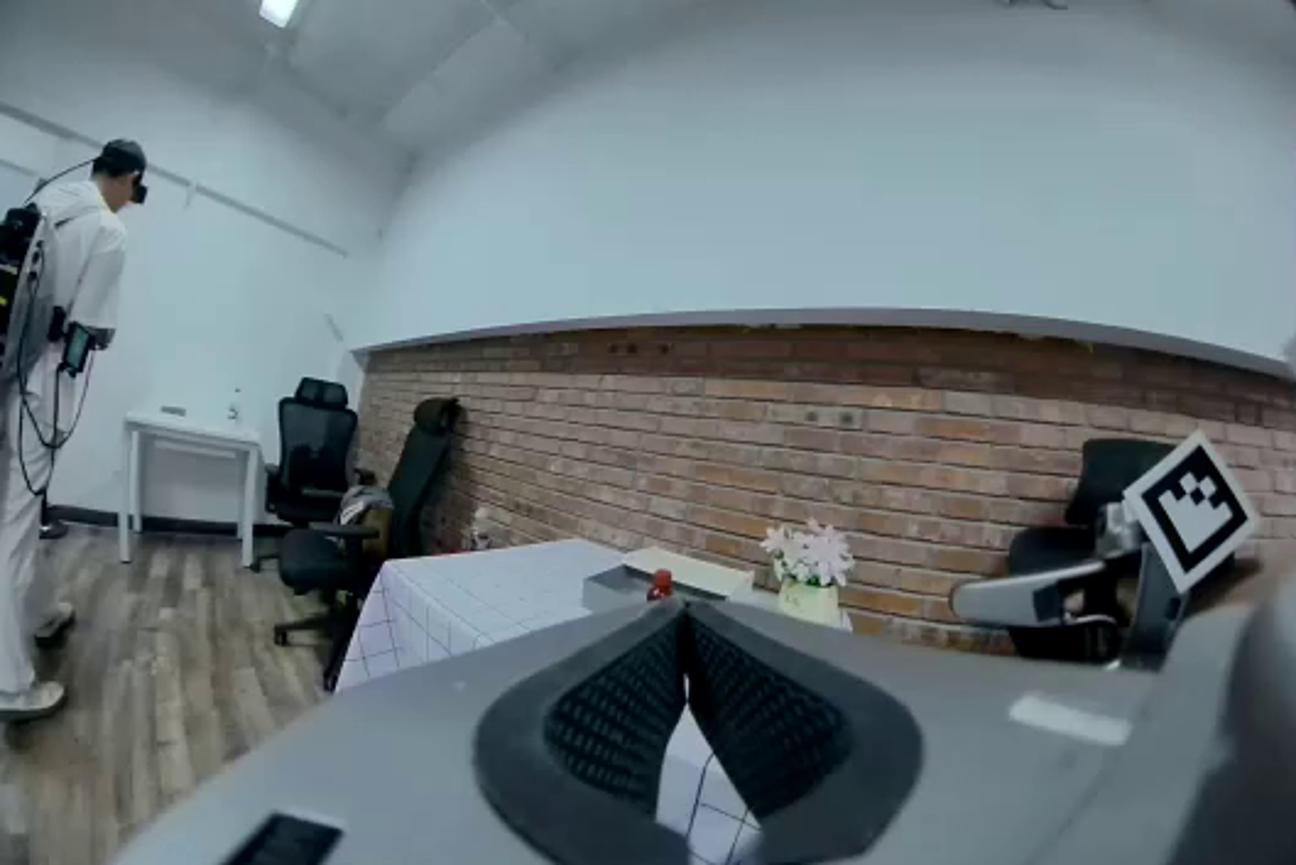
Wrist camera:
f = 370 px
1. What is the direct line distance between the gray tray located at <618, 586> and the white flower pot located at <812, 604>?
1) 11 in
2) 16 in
2
